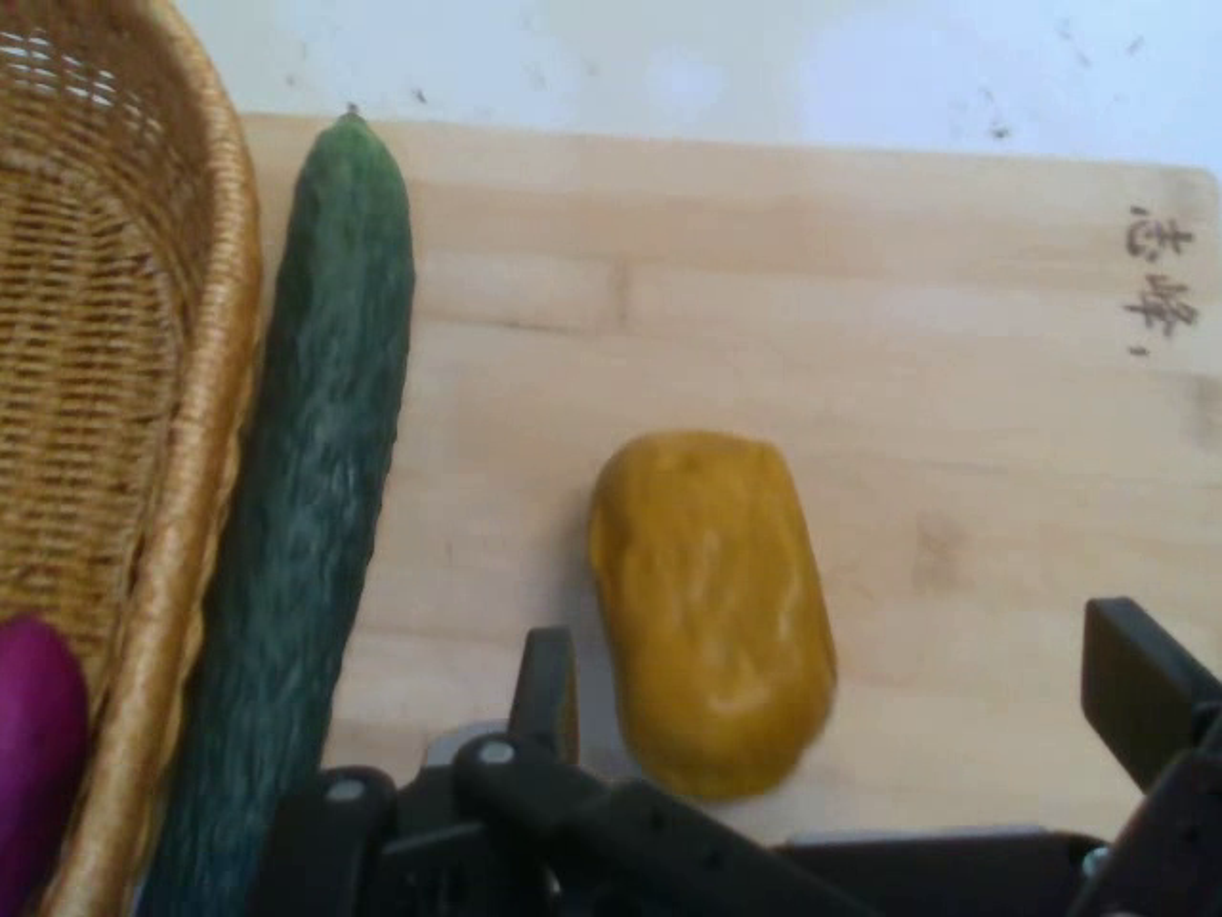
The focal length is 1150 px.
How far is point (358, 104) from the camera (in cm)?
38.7
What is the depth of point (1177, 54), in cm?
38.4
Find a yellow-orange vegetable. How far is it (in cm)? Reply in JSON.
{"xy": [709, 604], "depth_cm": 27.5}
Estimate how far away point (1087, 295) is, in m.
0.349
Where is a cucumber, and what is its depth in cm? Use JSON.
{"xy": [302, 553], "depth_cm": 29.0}
